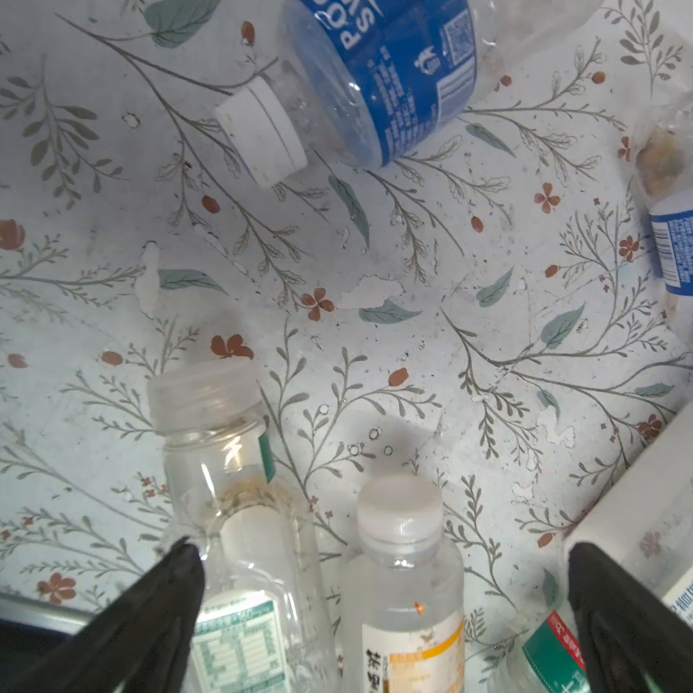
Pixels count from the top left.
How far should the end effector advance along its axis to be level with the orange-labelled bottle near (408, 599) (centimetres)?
3.6 centimetres
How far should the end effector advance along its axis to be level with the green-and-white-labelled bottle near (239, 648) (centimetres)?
1.8 centimetres
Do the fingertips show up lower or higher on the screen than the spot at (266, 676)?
higher
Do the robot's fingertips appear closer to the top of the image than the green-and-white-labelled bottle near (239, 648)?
yes
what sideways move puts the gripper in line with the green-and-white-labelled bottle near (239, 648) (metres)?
left 0.052 metres
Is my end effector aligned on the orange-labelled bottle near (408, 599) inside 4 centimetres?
no
